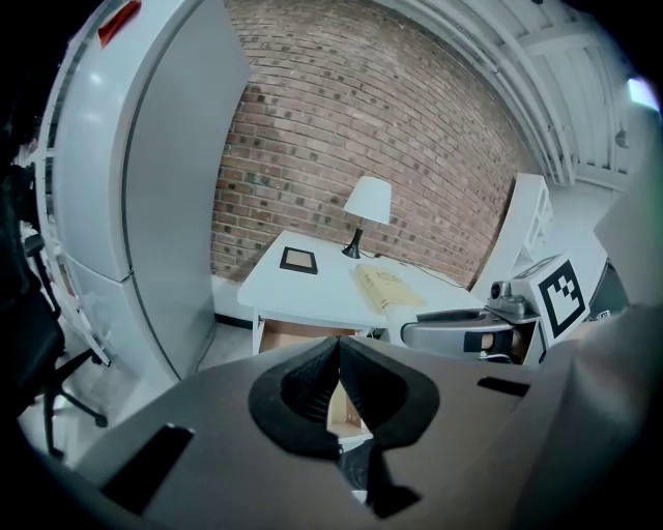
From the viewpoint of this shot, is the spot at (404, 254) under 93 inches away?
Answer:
Yes
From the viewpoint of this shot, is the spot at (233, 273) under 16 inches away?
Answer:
No
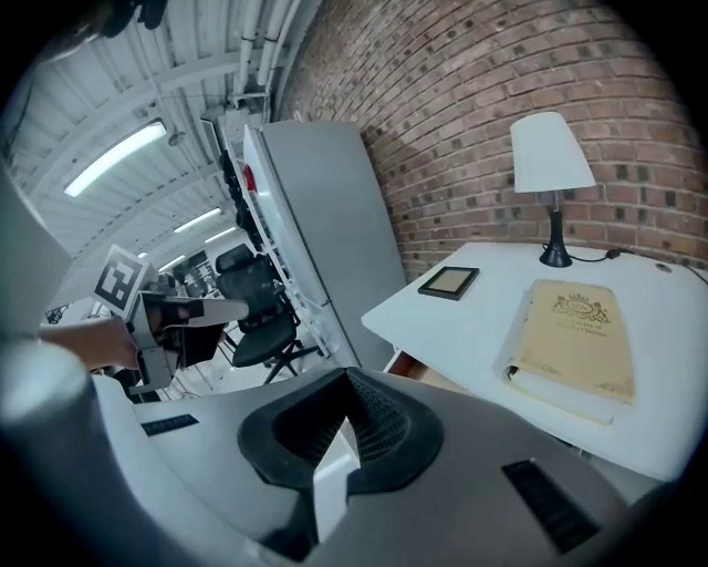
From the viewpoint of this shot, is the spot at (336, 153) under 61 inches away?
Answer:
Yes
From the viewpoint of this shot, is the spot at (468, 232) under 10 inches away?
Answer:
No
